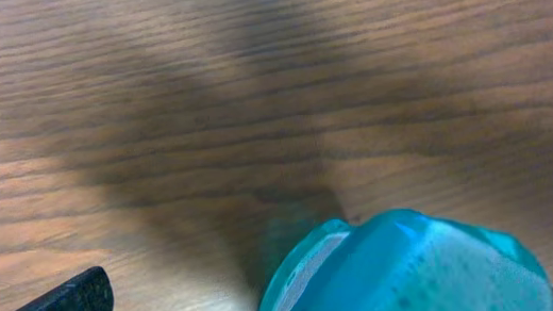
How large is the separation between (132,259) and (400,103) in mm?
167

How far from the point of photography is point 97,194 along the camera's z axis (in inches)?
7.14

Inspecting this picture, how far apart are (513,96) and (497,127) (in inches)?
0.89

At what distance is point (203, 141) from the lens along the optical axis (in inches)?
7.46

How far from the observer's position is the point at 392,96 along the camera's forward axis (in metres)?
0.198

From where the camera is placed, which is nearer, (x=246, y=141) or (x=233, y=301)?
(x=233, y=301)

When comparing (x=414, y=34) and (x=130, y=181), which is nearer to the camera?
(x=130, y=181)

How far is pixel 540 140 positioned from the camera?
192mm

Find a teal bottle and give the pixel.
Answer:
(409,287)

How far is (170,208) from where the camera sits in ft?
0.591

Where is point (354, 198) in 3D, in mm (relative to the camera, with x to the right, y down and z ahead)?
(41, 23, 183)

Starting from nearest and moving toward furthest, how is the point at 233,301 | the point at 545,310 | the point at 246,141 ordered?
1. the point at 545,310
2. the point at 233,301
3. the point at 246,141

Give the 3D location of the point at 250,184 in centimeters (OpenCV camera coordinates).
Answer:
(-1.4, 1.6, 18.4)

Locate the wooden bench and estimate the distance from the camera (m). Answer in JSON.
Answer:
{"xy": [208, 74], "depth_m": 0.200}

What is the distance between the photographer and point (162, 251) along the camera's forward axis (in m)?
0.175

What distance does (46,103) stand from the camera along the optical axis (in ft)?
0.637

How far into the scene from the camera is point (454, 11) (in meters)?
0.212

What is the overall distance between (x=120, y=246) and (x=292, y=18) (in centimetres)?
16.0

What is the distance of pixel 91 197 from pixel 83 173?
14 mm
